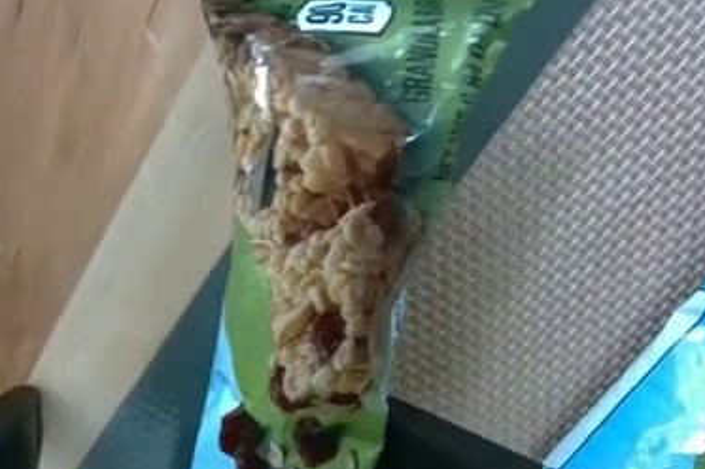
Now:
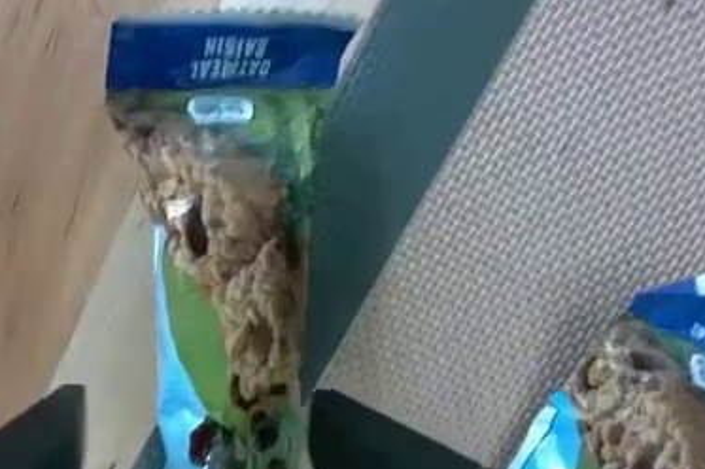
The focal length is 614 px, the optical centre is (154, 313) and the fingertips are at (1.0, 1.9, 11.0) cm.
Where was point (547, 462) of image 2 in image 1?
[692, 358]
